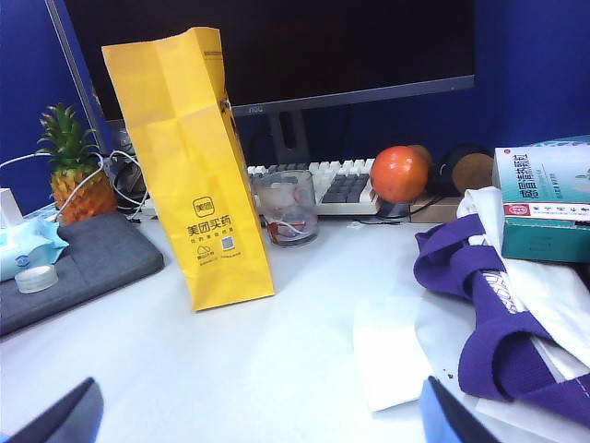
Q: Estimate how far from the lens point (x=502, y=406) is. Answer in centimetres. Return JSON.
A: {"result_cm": 29.6}
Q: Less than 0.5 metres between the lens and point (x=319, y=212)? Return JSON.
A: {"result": false}
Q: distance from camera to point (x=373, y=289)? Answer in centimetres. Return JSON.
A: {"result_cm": 45.9}
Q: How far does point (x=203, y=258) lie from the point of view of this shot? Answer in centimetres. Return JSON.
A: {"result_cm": 44.7}
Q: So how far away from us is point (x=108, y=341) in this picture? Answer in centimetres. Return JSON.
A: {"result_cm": 45.5}
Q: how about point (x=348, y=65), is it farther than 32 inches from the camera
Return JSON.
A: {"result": false}
